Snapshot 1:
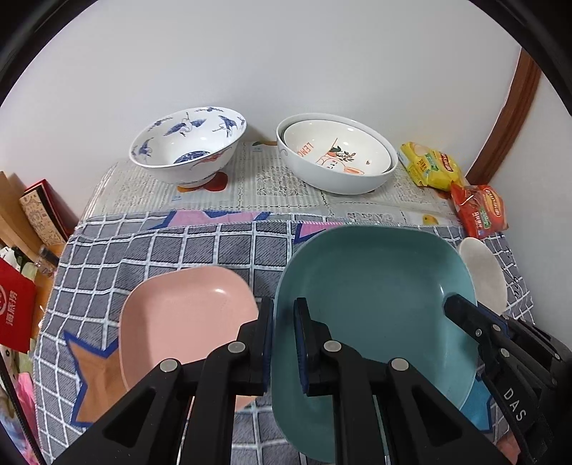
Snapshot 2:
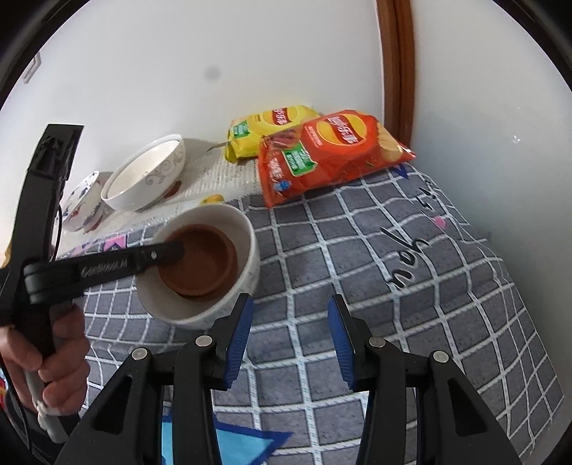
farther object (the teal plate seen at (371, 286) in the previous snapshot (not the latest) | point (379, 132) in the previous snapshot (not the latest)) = point (379, 132) in the previous snapshot (not the latest)
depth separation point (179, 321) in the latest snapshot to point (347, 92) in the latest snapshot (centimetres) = 24.7
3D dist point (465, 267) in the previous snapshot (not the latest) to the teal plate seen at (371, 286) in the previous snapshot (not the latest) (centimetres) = 7.4
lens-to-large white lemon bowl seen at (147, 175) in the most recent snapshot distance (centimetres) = 27.2
